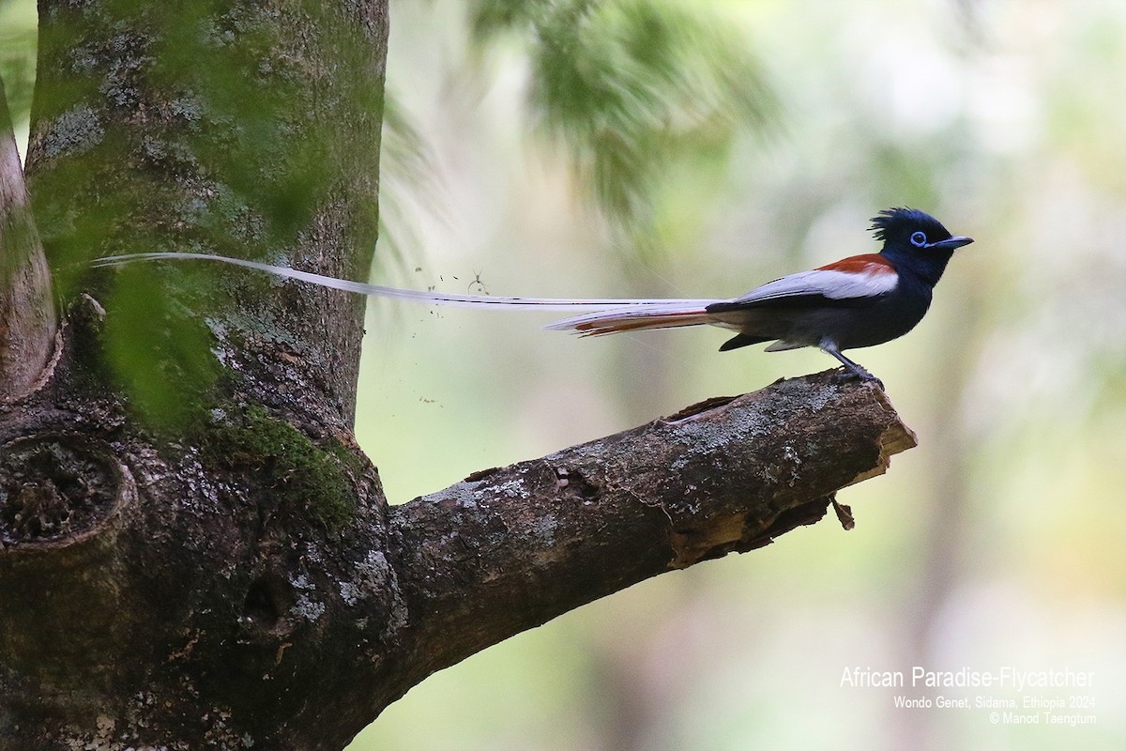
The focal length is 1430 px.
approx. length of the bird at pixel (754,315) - 39 centimetres
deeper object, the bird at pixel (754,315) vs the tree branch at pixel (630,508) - the bird
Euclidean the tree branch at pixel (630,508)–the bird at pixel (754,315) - 18 centimetres
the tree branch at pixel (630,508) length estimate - 19 centimetres
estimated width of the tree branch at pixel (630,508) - 5 centimetres
